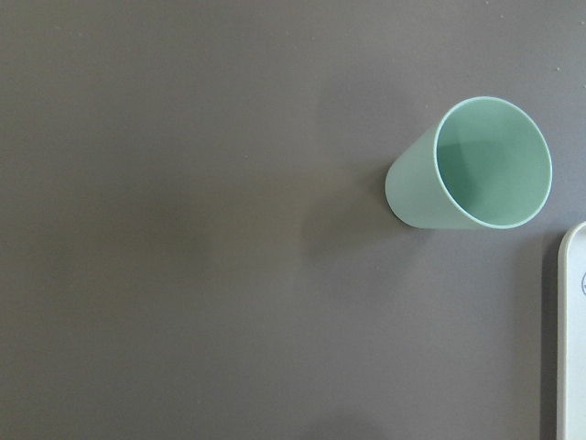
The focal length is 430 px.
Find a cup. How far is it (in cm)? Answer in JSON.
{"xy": [477, 171], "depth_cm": 29.5}
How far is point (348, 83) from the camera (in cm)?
31.4
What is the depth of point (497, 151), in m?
0.276
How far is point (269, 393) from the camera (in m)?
0.271
